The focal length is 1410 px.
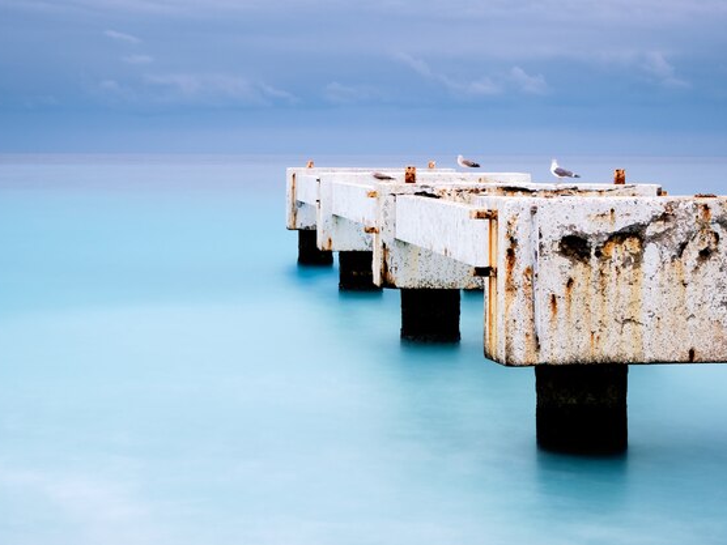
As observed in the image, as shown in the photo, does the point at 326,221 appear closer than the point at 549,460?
No

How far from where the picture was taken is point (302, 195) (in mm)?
19395

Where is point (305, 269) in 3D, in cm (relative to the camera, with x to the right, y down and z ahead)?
(-90, -4, 2172)

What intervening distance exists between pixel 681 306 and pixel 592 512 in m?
1.24

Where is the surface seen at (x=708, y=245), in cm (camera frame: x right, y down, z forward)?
(191, -15, 780)

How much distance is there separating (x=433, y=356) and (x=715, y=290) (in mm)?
4985

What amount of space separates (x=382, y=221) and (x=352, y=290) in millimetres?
6193

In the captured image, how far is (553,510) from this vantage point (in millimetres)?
7698

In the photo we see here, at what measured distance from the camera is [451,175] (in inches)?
667

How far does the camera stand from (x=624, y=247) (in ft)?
25.3

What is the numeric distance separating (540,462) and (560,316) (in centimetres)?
121

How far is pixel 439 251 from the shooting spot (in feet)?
31.2

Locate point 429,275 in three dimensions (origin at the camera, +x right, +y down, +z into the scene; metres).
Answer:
(0.57, 0.02, 12.22)

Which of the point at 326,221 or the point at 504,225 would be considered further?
the point at 326,221

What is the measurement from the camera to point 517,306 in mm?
7629

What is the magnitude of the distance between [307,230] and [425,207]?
11331 millimetres

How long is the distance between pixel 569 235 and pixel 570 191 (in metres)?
3.94

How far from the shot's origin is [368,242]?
16.6m

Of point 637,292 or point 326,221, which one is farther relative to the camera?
point 326,221

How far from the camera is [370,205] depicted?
1318cm

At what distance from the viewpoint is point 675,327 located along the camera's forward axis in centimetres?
779
